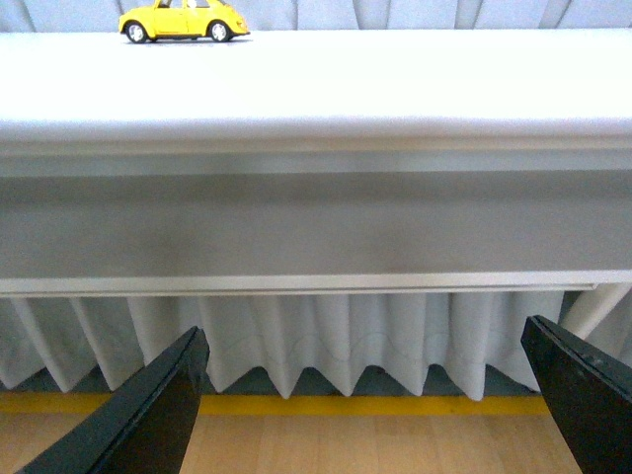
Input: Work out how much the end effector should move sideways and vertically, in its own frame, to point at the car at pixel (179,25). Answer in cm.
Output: The alignment correction needed for the car at pixel (179,25) in gripper coordinates is 16.0 cm to the left and 6.1 cm up.
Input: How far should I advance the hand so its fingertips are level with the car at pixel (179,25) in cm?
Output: That'd be 41.2 cm.
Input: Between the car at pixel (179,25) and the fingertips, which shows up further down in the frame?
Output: In the frame, the fingertips appear further down.
